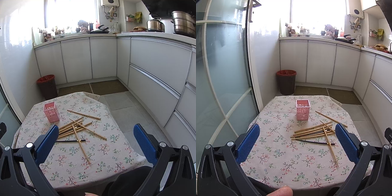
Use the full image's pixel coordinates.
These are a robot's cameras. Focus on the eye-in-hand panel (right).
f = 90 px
From the floral cloth at pixel (274,144) to the pink perforated holder at pixel (303,111) it is 0.24 m.
In this image, the depth of the spot at (250,56) is roughly 0.43 m.
Looking through the camera, the spot at (292,126) is about 0.50 m away.
The pink perforated holder at pixel (303,111) has a depth from the camera of 0.51 m.
Measured from the camera, the closer of the floral cloth at pixel (274,144) and the spot at (290,42) is the floral cloth at pixel (274,144).
The estimated depth of the spot at (344,27) from the camera is 1.22 m.
The distance from the camera to the spot at (281,33) is 1.08 m.
Looking at the spot at (229,144) and the spot at (365,124), the camera sits closer to the spot at (229,144).
